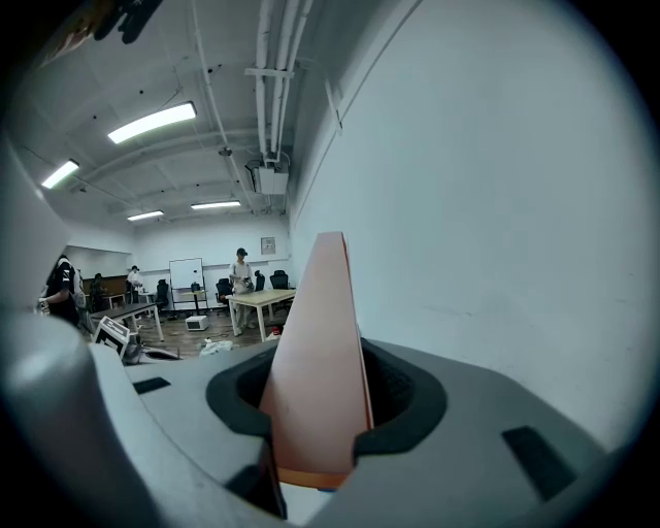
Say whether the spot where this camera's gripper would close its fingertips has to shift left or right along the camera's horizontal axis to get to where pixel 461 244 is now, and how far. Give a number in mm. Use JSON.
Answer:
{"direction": "right", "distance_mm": 338}

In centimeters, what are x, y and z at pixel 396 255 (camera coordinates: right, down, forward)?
(25.1, -2.7, 56.6)

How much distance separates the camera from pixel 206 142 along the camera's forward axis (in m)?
1.803

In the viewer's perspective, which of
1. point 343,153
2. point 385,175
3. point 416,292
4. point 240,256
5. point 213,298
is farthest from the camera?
point 213,298

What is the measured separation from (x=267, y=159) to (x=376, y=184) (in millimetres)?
2059

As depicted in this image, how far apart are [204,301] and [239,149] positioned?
4.296 metres

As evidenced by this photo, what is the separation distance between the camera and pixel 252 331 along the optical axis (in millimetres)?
2745

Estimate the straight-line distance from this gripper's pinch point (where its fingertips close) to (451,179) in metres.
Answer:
0.472

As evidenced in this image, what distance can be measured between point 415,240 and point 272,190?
125.88 inches

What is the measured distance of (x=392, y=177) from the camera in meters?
0.530

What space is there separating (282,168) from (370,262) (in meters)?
2.533

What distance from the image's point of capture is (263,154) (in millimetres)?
1881

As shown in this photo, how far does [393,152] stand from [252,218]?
16.356ft

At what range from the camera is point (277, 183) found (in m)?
2.692

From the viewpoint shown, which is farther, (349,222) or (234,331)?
(234,331)

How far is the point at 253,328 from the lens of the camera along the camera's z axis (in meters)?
2.895

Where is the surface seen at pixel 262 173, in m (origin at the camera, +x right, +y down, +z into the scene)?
(-1.146, -1.500, 2.319)

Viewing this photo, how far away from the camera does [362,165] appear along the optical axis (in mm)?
699

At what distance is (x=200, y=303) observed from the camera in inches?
152.64

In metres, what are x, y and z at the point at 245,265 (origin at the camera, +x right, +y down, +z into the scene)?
(-1.721, 0.066, 2.967)

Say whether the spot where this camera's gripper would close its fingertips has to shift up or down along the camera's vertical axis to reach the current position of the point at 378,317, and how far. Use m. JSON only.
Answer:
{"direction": "down", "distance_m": 0.208}

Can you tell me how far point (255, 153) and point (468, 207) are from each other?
3.005m

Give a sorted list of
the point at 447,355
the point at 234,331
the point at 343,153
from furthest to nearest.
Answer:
1. the point at 234,331
2. the point at 343,153
3. the point at 447,355

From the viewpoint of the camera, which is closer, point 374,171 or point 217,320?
point 374,171

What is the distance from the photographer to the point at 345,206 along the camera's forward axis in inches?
36.70

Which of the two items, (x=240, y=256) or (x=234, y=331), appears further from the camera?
(x=240, y=256)

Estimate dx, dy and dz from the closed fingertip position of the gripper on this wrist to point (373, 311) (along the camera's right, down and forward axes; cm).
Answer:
(22.4, 19.5, 63.8)
